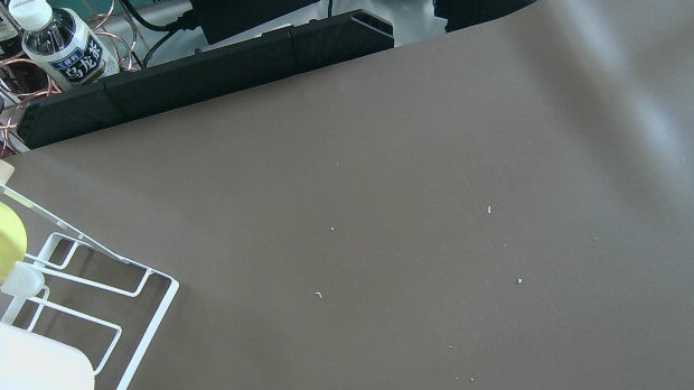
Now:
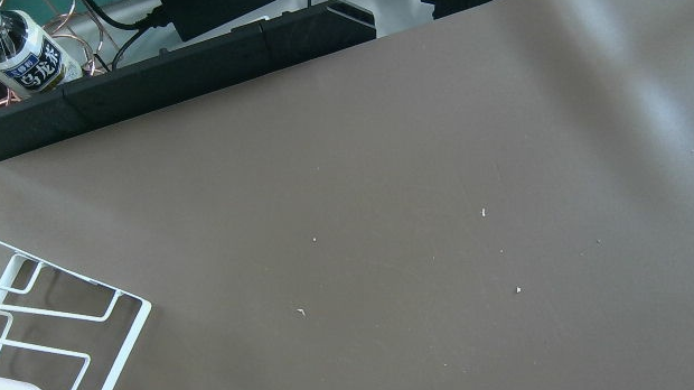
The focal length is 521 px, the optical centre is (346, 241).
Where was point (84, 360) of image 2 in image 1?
[116, 331]
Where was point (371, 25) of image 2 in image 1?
[389, 35]
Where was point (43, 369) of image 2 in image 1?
[77, 338]
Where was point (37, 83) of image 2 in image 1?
[80, 76]
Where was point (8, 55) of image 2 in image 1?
[56, 48]
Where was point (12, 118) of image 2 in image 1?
[56, 107]
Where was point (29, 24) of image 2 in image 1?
[77, 21]
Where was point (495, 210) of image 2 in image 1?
[500, 208]
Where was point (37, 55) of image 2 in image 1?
[82, 50]
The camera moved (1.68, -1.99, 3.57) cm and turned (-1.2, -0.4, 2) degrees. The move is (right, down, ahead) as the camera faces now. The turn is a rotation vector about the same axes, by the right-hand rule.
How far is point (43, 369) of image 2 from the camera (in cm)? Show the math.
Same point in image 1: (77, 338)
Lens distortion: small
With the camera's turn undone = (77, 338) rotated by (1.2, 0.4, -2) degrees = (86, 336)
Parallax in x = 86 − 43 = 43 px
Pixels from centre = 86 − 346 = -260 px
Depth = (focal length × move right − pixels from centre × move ahead) ÷ parallax = (521 × 1.68 − (-260) × 3.57) ÷ 43 = (875.28 − (-928.2)) ÷ 43 = 1803.48 ÷ 43 = 41.9 cm
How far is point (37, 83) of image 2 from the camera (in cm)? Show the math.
Same point in image 1: (80, 76)
Lens distortion: small
With the camera's turn undone = (80, 76) rotated by (1.2, 0.4, -2) degrees = (77, 74)
Parallax in x = 77 − 37 = 40 px
Pixels from centre = 77 − 346 = -269 px
Depth = (focal length × move right − pixels from centre × move ahead) ÷ parallax = (521 × 1.68 − (-269) × 3.57) ÷ 40 = (875.28 − (-960.33)) ÷ 40 = 1835.61 ÷ 40 = 45.9 cm
